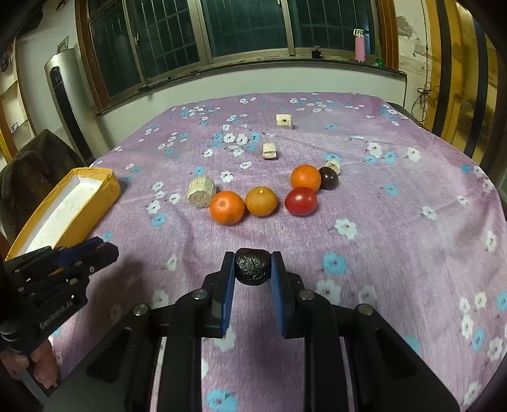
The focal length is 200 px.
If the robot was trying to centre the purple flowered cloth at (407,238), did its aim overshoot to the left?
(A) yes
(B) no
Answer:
A
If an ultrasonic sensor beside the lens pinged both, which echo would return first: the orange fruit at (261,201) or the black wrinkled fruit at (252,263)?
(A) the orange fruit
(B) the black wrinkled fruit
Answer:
B
